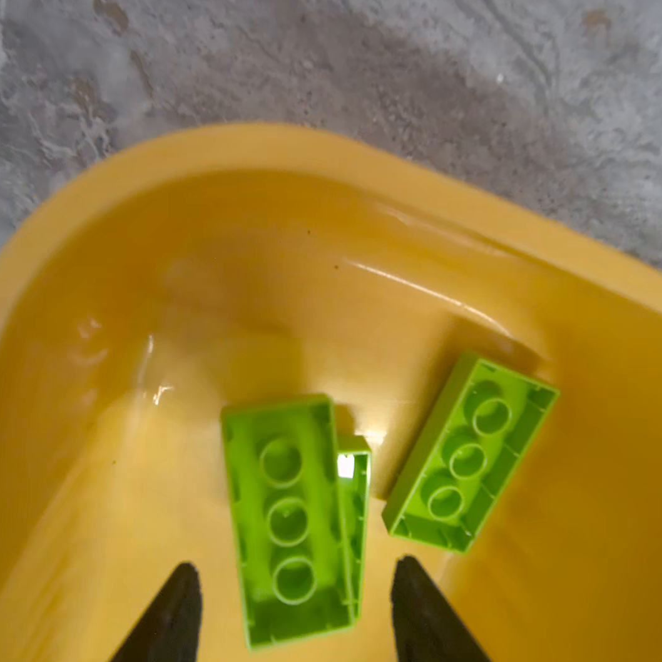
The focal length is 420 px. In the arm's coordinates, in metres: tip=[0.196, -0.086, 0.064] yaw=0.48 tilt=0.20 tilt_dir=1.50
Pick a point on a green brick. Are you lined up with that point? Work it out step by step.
Green brick: pixel (285, 517)
Spot straight below the gripper: (279, 500)
Gap right in the picture ≈ 0.002 m
Gap up in the picture ≈ -0.005 m
Picture right, in the arm's axes = (cos(yaw), sin(yaw)) = (cos(0.48), sin(0.48)) = (0.887, 0.462)
Picture up, in the arm's axes = (-sin(yaw), cos(yaw)) = (-0.462, 0.887)
Move = gap right * picture right + gap up * picture up = 0.002 * (0.887, 0.462) + (-0.005) * (-0.462, 0.887) = (0.004, -0.004) m
Target = tip + move = (0.196, -0.086) + (0.004, -0.004) = (0.200, -0.090) m
Length of the move = sqrt(0.004^2 + (-0.004)^2) = 0.006 m
Lined up (within 0.02 m)? 0.006 < 0.02, so yes
